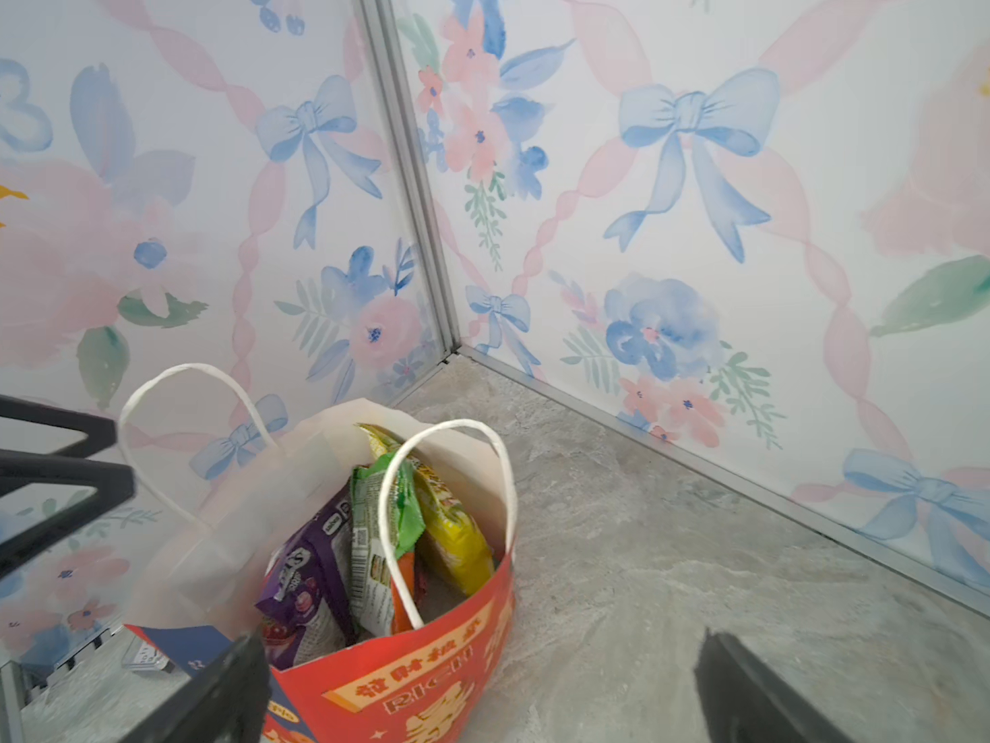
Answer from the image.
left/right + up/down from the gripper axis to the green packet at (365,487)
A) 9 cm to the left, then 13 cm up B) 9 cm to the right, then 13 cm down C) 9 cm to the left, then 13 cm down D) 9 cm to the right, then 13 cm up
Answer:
C)
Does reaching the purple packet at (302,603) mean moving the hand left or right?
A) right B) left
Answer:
B)
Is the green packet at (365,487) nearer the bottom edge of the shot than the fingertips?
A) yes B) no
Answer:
B)
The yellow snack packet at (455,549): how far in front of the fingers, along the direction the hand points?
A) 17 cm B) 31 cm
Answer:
A)
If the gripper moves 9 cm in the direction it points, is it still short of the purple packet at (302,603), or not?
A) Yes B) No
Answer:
A)
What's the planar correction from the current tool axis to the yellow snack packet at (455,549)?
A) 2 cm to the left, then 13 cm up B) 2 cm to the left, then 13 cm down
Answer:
B)
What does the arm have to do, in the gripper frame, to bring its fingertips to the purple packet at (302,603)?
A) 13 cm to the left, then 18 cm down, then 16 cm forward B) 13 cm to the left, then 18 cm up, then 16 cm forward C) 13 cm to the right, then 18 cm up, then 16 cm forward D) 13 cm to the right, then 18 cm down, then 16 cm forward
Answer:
A)
